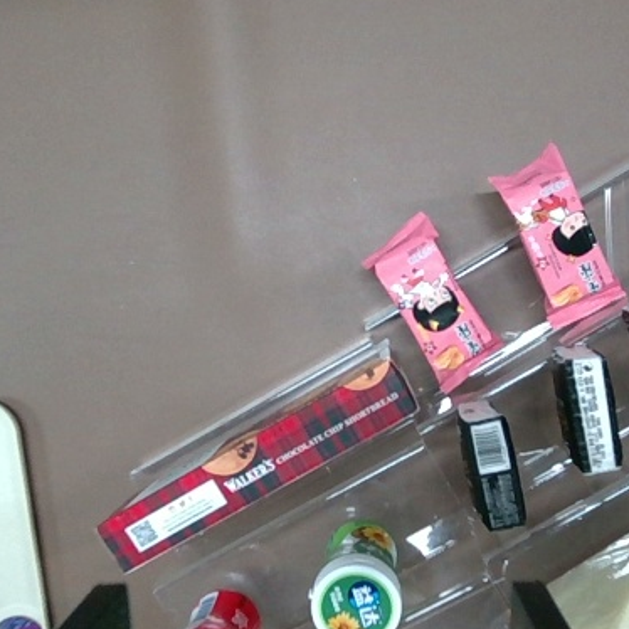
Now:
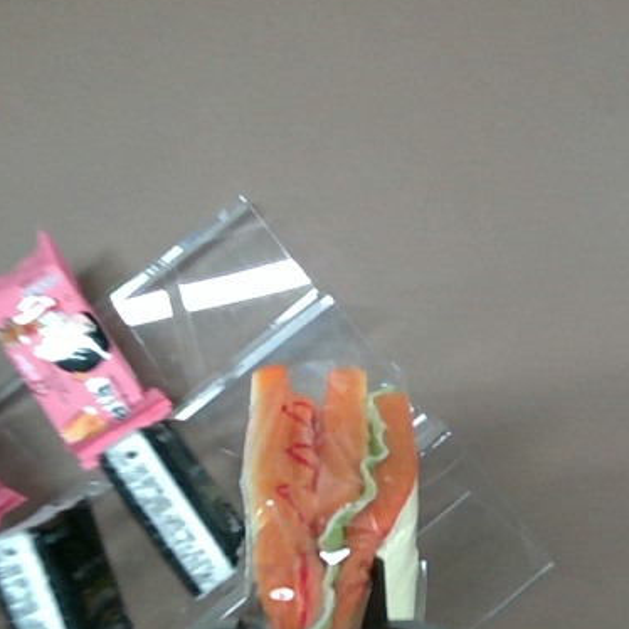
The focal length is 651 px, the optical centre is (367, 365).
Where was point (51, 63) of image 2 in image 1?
[536, 6]
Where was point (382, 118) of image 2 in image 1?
out of view
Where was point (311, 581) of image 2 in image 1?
out of view
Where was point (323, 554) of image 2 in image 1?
out of view
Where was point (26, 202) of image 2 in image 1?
[501, 118]
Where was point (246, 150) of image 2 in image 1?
out of view
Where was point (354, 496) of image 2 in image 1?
out of view
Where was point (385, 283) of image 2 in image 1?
out of view
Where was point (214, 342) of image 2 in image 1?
out of view
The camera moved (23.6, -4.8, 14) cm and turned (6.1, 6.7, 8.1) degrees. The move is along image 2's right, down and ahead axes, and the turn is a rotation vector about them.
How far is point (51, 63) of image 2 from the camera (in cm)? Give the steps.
Same point in image 1: (536, 6)
Lens distortion: small
With the camera's turn undone = (536, 6) rotated by (-6.1, -6.7, -8.1) degrees = (407, 84)
Disparity in x = 407 - 51 = 356 px
Pixels from centre = 407 - 367 = 40 px
Depth = (focal length × move right - pixels from centre × move ahead) / disparity = (651 × 23.6 - 40 × 14) / 356 = (15363.6 - 560) / 356 = 14803.6 / 356 = 41.6 cm
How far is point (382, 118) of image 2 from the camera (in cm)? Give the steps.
Same point in image 1: out of view, so can't triangulate
Depth by eye ≈ 42.3 cm
